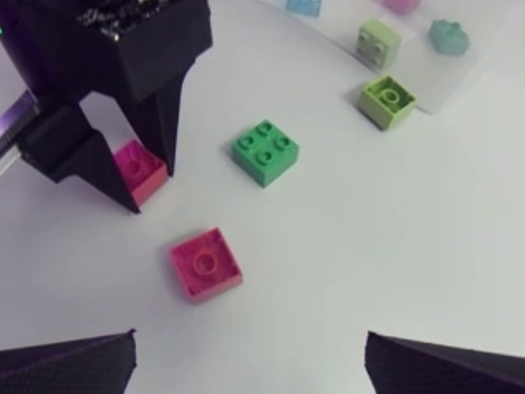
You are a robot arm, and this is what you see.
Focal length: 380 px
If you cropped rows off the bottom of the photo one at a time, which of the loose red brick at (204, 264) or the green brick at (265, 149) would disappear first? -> The loose red brick.
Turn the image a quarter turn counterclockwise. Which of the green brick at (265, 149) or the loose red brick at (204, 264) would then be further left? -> The green brick.
